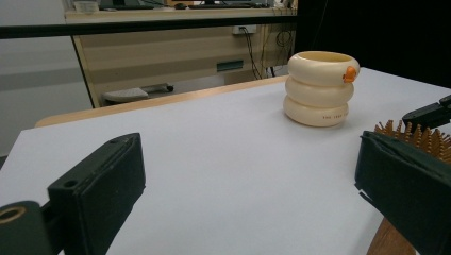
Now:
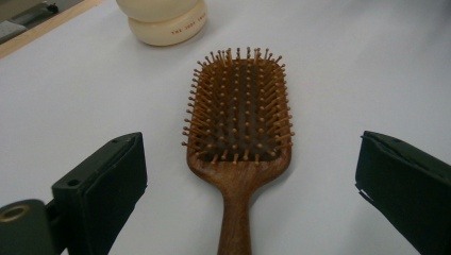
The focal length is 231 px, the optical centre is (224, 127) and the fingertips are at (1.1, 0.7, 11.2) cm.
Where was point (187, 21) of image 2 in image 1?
[335, 113]
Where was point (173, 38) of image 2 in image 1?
[320, 122]
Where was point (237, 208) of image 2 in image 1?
out of view
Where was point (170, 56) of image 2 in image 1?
[314, 133]
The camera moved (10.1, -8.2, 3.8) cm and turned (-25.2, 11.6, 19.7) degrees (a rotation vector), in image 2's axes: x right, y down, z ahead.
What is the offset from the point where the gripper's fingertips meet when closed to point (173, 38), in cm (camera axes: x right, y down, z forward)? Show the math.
Match in image 1: (320, 122)
Lens distortion: small
Without the rotation = (320, 122) rotated by (25.2, -11.6, -19.7) degrees = (252, -11)
Disparity in x = 252 - 173 = 79 px
Pixels from centre = 252 - 224 = 28 px
Depth = (focal length · move right - pixels from centre · move ahead) / disparity = (231 · 10.1 - 28 · 3.8) / 79 = (2333.1 - 106.4) / 79 = 2226.7 / 79 = 28.2 cm
Right of the camera = (x - centre x) · depth / focal length = (173 - 224) · 28.2 / 231 = -6.2 cm
Down from the camera = (y - centre y) · depth / focal length = (38 - 127) · 28.2 / 231 = -10.9 cm
Offset = (right, down, depth) - fingertips = (-6.2, -10.9, 28.2) - (1.1, 0.7, 11.2) = (-7.3, -11.6, 17.0) cm
Would the fingertips close on that exact spot? no
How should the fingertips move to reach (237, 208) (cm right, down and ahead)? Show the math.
Match in image 1: out of view, so can't triangulate
Depth ≈ 15.3 cm
Right of the camera = (x - centre x) · depth / focal length = (237 - 224) · 15.3 / 231 = 0.9 cm
Down from the camera = (y - centre y) · depth / focal length = (208 - 127) · 15.3 / 231 = 5.4 cm
Offset = (right, down, depth) - fingertips = (0.9, 5.4, 15.3) - (1.1, 0.7, 11.2) = (-0.2, 4.7, 4.1) cm
Would the fingertips close on that exact spot? no
